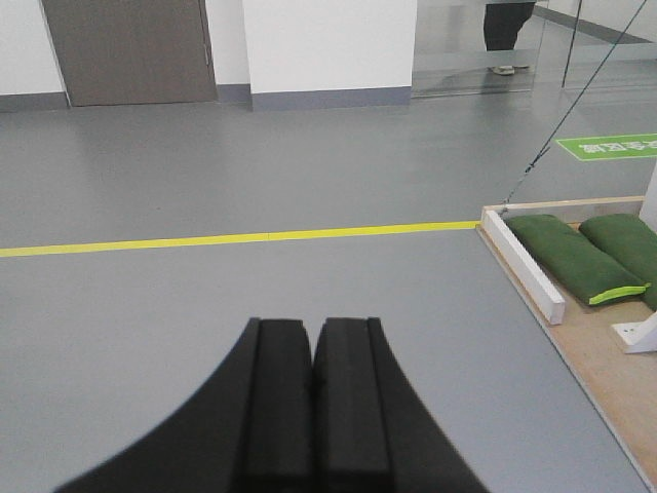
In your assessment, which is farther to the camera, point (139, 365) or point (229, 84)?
point (229, 84)

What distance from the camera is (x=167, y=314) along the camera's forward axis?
1.498 meters

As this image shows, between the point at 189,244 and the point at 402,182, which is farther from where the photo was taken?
the point at 402,182

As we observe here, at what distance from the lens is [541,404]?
3.844 feet

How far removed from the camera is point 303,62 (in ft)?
9.651

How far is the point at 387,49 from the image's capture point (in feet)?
9.628

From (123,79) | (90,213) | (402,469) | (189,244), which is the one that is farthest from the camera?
(123,79)

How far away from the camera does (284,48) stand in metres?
2.901

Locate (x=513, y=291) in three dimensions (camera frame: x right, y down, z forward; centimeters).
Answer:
(59.5, 20.1, 152.4)

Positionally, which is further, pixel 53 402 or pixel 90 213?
pixel 90 213

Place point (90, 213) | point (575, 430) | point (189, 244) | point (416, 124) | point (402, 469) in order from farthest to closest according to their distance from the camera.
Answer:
point (416, 124) > point (90, 213) > point (189, 244) > point (575, 430) > point (402, 469)

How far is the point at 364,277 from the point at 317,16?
1799 mm

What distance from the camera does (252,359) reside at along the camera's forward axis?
0.371 feet

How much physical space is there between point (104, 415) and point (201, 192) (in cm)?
113.5

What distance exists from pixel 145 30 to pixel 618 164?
2.637 m

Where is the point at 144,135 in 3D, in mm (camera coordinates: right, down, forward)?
(-936, -489, 2807)

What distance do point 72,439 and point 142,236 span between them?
862 mm

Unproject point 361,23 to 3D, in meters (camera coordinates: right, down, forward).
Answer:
(0.264, -1.123, 2.854)

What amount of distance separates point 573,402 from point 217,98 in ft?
8.907

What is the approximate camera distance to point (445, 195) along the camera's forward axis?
206.8cm

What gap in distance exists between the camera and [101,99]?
10.653 feet

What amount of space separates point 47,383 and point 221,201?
3.243 ft

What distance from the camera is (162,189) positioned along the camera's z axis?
7.275ft
